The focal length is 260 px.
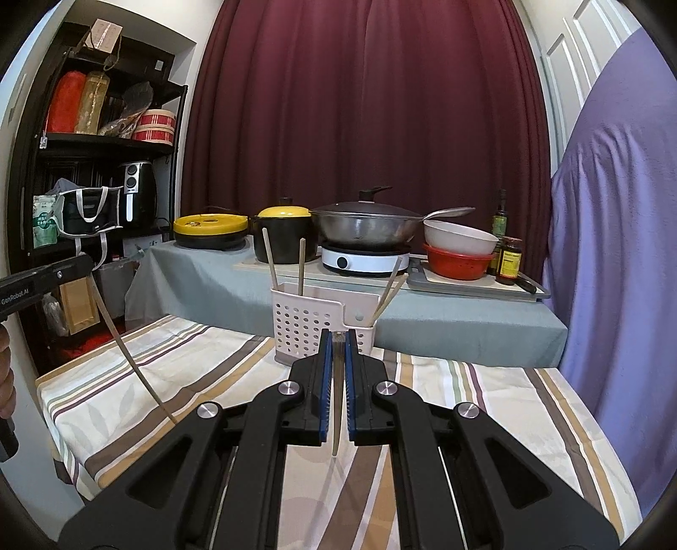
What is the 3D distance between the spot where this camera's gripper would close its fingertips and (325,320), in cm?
29.7

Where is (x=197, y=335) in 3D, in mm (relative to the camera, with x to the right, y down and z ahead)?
(-332, 147, 538)

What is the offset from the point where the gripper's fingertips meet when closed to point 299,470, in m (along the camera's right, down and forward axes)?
(-0.048, 0.197, 0.111)

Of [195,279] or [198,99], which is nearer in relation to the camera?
[195,279]

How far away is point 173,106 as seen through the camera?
37.65 inches

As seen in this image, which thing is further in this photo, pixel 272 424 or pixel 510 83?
pixel 510 83

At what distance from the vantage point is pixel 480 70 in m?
0.754

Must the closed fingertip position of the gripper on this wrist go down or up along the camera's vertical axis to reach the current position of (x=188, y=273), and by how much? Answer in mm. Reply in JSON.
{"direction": "up", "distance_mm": 34}

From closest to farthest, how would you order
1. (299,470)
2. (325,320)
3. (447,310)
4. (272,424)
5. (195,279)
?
(272,424), (299,470), (325,320), (447,310), (195,279)

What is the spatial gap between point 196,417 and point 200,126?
1.475m

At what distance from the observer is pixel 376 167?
0.994 m

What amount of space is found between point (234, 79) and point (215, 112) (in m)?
0.214

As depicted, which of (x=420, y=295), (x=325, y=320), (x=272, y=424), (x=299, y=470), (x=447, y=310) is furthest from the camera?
(x=420, y=295)

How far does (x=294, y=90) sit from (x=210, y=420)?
1335mm

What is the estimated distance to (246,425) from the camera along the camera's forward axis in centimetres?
6.1

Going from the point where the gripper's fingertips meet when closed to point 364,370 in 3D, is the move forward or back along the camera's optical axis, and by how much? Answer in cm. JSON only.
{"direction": "back", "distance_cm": 3.4}

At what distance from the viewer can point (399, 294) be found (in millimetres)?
617

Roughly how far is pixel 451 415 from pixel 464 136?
1.115 metres

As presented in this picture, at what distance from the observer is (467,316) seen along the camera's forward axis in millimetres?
529

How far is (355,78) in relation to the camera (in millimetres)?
901

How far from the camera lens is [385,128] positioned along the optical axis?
0.942 metres

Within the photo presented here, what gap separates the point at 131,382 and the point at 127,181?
924mm

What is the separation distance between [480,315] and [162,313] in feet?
3.144

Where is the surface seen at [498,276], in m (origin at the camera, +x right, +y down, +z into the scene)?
(0.447, 0.010, 0.633)

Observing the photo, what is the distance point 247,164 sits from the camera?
3.708ft

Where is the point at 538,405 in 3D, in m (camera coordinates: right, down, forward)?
(0.350, 0.234, 0.311)

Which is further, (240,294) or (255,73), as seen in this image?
(255,73)
